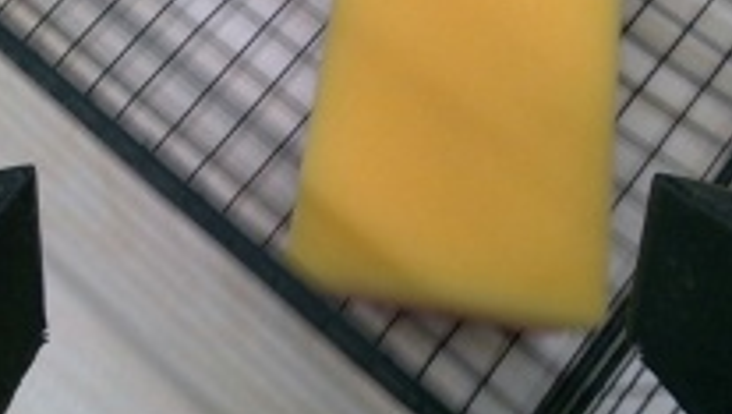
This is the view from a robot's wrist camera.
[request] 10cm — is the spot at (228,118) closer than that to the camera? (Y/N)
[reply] N
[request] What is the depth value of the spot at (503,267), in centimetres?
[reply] 17.2cm
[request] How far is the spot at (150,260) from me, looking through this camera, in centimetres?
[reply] 19.9cm
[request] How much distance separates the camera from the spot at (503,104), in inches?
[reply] 7.1in
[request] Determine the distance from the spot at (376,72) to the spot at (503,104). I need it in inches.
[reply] 1.2in
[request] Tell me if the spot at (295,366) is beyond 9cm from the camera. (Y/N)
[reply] Y
